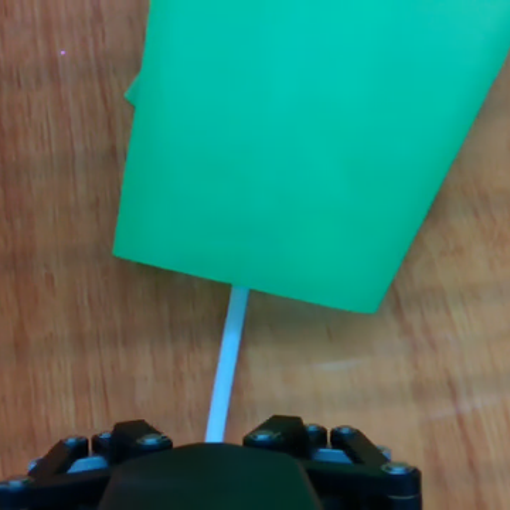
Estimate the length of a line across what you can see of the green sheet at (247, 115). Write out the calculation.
Actual size ≈ 13.2 cm
Edge pixels: (135, 92), (452, 158)
Apparent size = √((452 − 135)² + (158 − 92)²) = 324 px
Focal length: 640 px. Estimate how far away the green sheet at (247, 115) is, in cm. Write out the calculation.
Distance = focal length × actual size ÷ apparent size = 640 × 13.2 ÷ 324 = 26.1 cm
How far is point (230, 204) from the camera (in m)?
0.258
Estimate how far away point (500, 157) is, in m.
0.283
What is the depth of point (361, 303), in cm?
26.4
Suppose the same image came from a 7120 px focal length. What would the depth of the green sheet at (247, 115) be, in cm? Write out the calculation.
Distance = focal length × actual size ÷ apparent size = 7120 × 13.2 ÷ 324 = 290.1 cm
